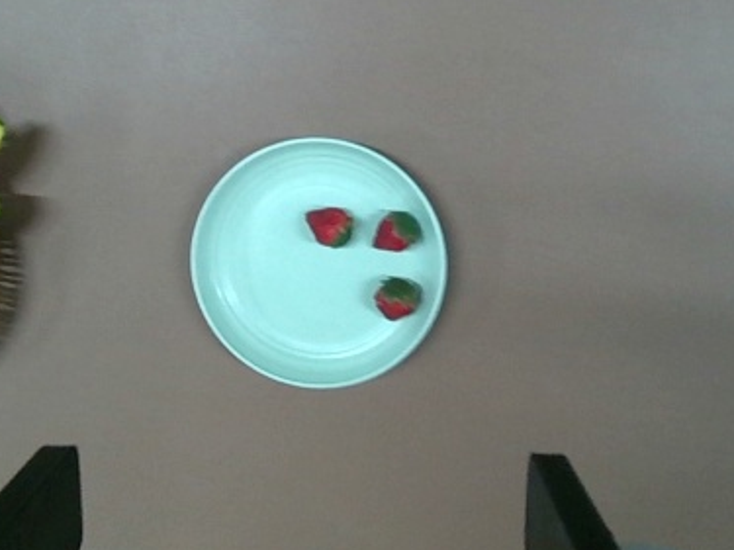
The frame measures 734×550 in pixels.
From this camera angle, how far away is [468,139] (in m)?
0.589

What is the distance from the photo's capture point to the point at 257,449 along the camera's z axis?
65.9cm

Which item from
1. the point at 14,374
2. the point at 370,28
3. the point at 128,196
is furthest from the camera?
the point at 14,374

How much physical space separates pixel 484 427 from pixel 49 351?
14.70 inches

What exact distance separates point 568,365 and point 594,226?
4.54 inches

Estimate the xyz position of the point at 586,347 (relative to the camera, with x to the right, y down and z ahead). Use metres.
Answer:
(0.176, 0.057, 0.621)

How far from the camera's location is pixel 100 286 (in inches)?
24.96

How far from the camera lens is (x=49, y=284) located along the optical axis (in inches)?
25.04

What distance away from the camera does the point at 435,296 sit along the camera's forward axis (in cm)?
59.4

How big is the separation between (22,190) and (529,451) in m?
0.472

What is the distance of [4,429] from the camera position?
2.197 feet

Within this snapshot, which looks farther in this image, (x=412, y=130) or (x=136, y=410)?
(x=136, y=410)

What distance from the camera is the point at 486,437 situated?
0.644 metres

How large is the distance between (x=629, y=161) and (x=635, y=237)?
2.38 inches

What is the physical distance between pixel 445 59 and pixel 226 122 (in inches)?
7.08

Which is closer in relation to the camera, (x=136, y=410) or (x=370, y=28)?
(x=370, y=28)

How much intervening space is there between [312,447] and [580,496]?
53.7 cm

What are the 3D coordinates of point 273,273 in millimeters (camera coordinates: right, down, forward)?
(-77, -2, 618)

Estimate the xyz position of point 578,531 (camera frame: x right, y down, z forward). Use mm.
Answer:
(33, 40, 124)

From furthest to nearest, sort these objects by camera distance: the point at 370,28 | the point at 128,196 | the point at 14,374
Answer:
the point at 14,374
the point at 128,196
the point at 370,28

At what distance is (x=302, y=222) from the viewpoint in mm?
608

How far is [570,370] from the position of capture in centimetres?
62.6

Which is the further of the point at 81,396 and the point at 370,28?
the point at 81,396
